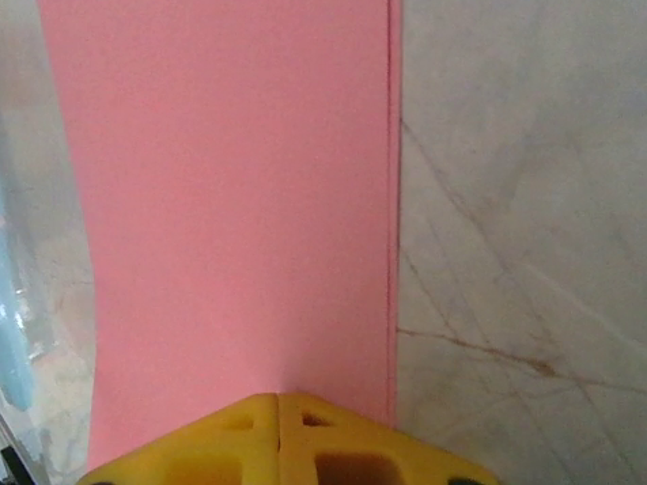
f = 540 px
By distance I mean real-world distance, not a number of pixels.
What's the length of the vector from the spot at 556,95 to the spot at 155,106?
Answer:
63 mm
How far away from the viewer does the spot at 556,95 sit?
Answer:
40 mm
How far apart are the spot at 205,120 and the spot at 374,416 in real space, point to point?
Answer:
47 mm
Depth of the spot at 106,57 from the viewer?
Answer:
91 mm
Checking: how far is the spot at 205,120 from my camera right now?
Answer:
75 mm
ok so the spot at 210,292 and the spot at 370,317, which one is further away from the camera in this shot
Answer:
the spot at 210,292
Between the spot at 106,57 and the spot at 370,317, what's the distance?
Answer:
66 mm
What's the camera depth reading for the spot at 155,106?
Answer:
84 mm
